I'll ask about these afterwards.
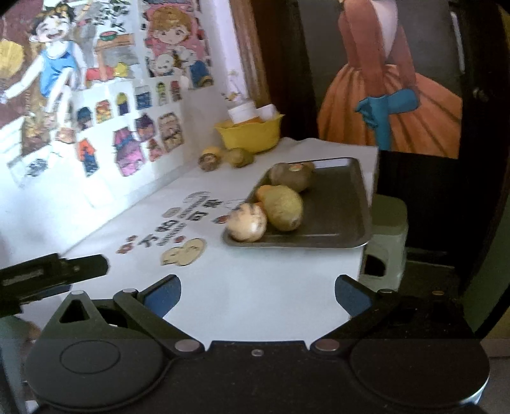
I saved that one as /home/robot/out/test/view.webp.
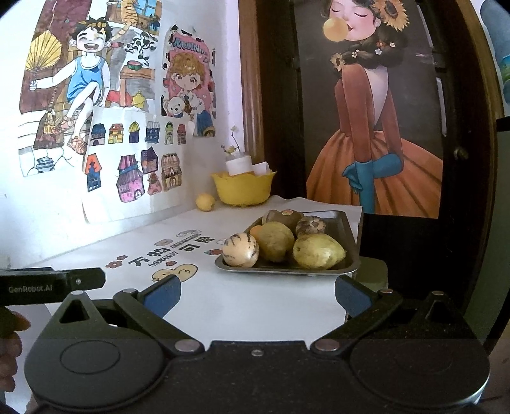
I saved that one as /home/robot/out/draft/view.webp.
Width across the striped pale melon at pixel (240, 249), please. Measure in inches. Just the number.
2.0
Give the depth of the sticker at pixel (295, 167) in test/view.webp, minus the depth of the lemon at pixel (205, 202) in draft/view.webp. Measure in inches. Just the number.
-11.2
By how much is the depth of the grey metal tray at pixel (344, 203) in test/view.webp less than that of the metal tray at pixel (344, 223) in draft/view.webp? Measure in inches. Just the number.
3.5
